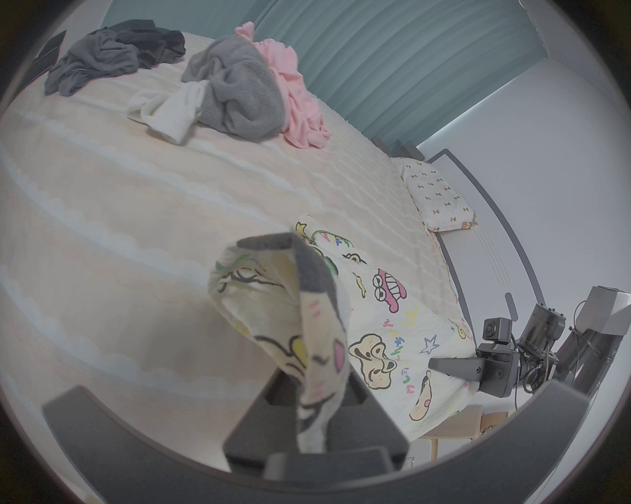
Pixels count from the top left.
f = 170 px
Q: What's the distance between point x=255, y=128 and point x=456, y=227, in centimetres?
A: 113.2 centimetres
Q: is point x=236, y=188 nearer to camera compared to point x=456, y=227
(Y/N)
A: Y
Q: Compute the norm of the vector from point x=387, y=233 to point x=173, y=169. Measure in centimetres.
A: 41.0 centimetres
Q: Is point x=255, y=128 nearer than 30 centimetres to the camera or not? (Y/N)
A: Y
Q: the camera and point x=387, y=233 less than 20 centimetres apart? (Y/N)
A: N
